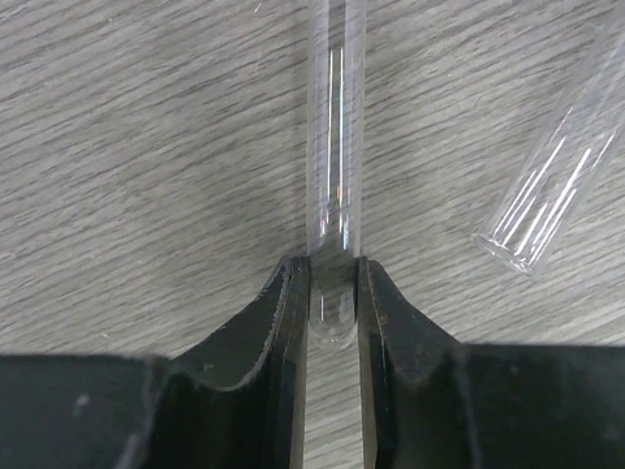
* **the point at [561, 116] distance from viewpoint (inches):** 5.5
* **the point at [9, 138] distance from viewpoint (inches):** 5.8
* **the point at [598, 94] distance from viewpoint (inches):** 5.5
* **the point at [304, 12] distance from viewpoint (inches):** 5.3
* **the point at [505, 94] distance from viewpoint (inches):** 5.5
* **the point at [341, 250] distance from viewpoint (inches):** 5.9
